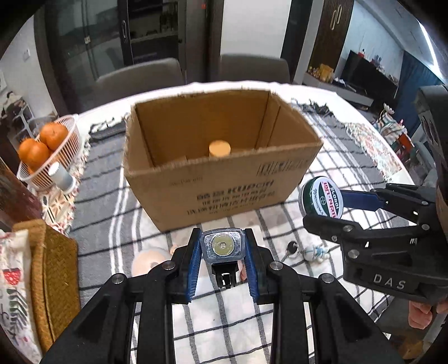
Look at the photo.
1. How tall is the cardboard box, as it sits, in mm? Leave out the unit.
152
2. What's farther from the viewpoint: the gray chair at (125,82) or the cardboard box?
gray chair
